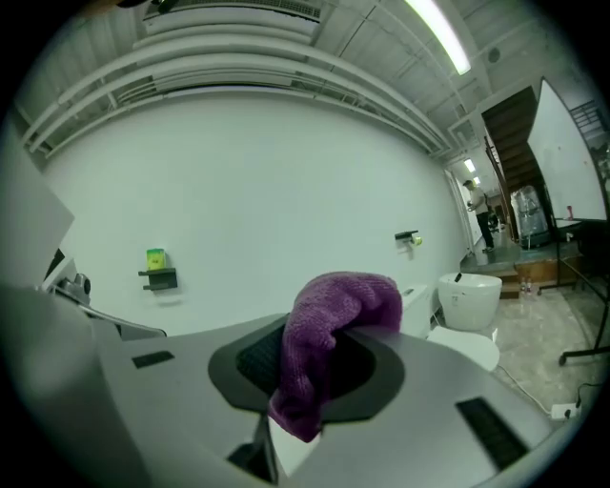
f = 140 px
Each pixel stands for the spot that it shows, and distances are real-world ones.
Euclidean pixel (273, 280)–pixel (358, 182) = 103.7 cm
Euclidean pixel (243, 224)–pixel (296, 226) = 31.3 cm
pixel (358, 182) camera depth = 114.9 cm
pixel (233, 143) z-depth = 80.5 cm
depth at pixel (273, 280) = 76.6 cm
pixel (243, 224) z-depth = 75.9 cm
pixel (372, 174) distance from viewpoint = 124.3 cm
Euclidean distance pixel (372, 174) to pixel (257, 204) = 109.8 cm
